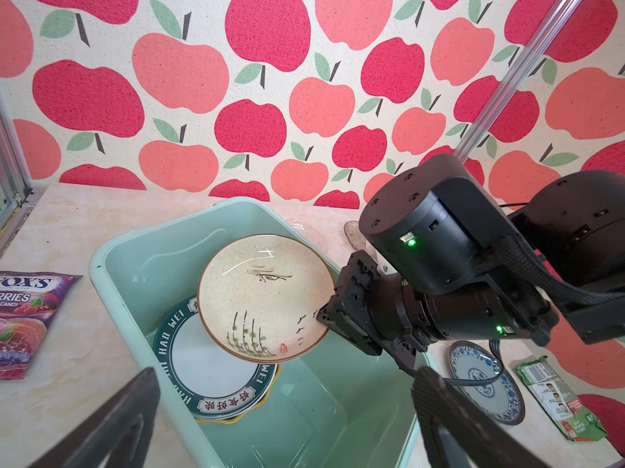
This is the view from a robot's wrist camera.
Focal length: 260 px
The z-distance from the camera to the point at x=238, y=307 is 33.1 cm.
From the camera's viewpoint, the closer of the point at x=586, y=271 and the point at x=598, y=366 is the point at x=586, y=271.
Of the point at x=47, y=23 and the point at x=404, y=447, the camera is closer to the point at x=404, y=447.
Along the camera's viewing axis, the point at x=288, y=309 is 34.6 cm out.
